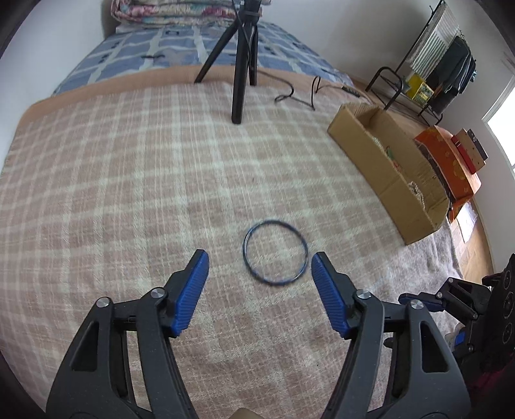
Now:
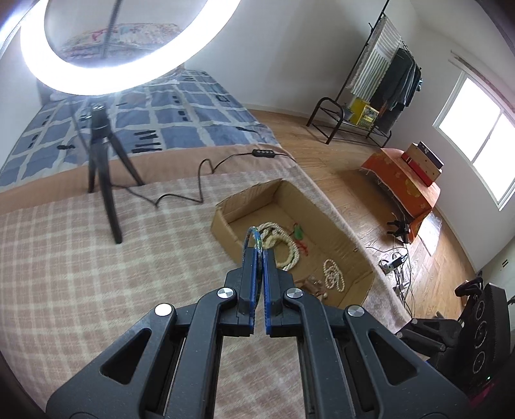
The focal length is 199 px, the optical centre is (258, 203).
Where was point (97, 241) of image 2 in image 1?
[213, 118]
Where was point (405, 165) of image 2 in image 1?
[454, 147]
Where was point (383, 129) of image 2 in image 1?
[436, 110]
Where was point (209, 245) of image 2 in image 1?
[327, 140]
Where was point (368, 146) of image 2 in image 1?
[419, 124]
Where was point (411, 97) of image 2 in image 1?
[465, 85]
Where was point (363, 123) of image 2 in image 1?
[419, 100]
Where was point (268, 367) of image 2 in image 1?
[382, 258]
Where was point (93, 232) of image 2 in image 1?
[208, 112]
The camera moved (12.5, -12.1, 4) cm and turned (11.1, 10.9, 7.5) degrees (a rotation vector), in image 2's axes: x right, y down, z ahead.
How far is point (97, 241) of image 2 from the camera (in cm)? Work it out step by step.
In image 1: (213, 118)
Lens distortion: too large to triangulate
Depth ~ 23.2 cm
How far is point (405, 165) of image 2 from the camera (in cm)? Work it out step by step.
In image 1: (454, 147)
Lens distortion: too large to triangulate
Depth ~ 138.5 cm
